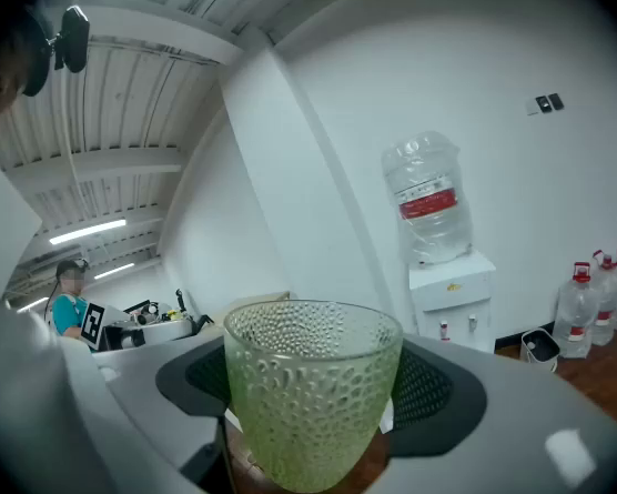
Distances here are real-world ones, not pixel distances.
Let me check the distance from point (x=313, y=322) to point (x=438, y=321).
64.7 centimeters
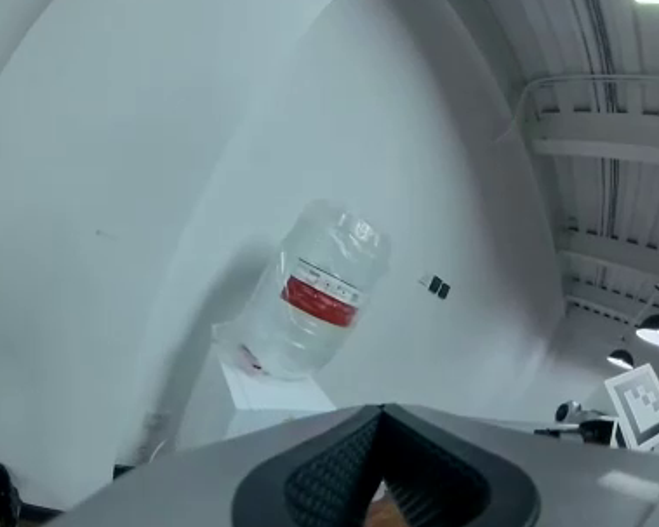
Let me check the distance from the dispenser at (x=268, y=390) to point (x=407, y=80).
132.6 centimeters
